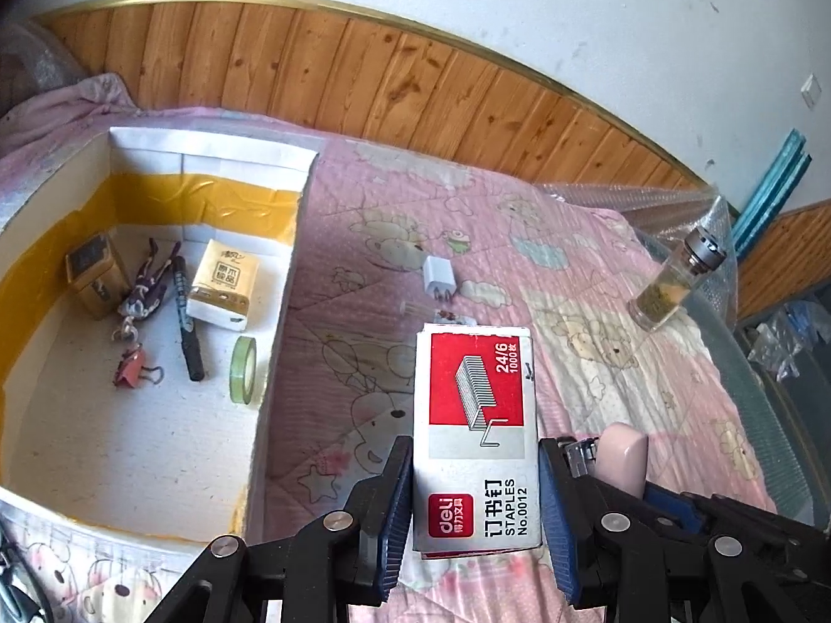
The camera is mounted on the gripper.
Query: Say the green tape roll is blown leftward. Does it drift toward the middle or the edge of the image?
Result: the edge
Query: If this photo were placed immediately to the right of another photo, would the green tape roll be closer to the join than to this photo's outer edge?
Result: yes
